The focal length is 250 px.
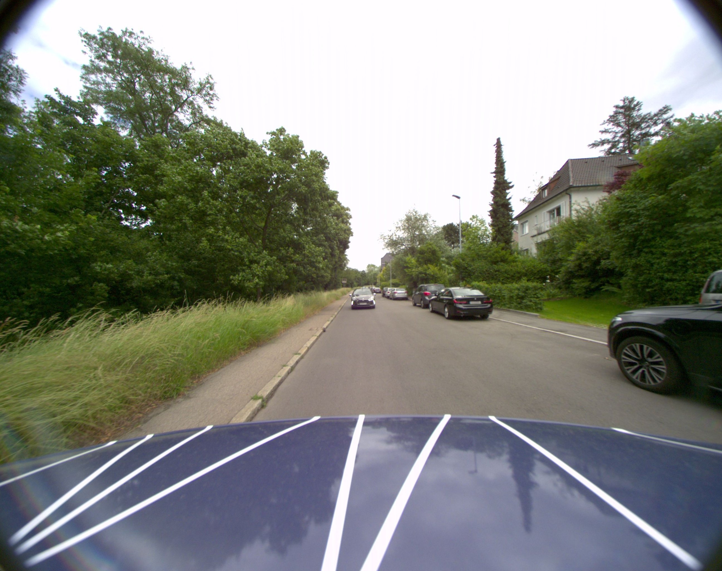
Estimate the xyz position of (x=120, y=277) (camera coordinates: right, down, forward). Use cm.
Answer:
(-966, -43, 1011)

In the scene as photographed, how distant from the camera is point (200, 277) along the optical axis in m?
19.9

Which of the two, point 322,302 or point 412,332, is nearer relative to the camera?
point 412,332

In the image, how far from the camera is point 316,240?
16.0 meters

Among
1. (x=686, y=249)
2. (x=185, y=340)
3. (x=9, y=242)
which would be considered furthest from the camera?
(x=686, y=249)

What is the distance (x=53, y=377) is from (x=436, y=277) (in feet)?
82.1

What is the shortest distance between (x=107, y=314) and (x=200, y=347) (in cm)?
936

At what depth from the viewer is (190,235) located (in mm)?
18154

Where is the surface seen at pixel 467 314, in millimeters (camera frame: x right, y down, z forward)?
(4262, 1066, 10313)

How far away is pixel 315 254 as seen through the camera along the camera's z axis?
47.5 ft

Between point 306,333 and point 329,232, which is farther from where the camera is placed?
point 329,232

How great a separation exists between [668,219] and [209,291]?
26.2 metres

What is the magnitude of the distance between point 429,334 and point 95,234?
461 inches

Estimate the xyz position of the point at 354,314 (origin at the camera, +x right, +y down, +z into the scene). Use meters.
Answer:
(-0.49, 1.59, 15.26)

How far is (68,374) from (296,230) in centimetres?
1546

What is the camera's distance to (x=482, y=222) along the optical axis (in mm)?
18153

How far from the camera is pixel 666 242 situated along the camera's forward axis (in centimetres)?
831

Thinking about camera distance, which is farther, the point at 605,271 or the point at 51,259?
the point at 605,271

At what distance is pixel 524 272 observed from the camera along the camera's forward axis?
1685 centimetres

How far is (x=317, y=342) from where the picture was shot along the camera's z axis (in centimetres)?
768

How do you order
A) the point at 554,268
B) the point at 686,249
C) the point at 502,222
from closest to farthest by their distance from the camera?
1. the point at 686,249
2. the point at 554,268
3. the point at 502,222

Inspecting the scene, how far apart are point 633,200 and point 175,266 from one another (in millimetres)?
19939

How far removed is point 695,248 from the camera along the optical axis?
7.46 meters
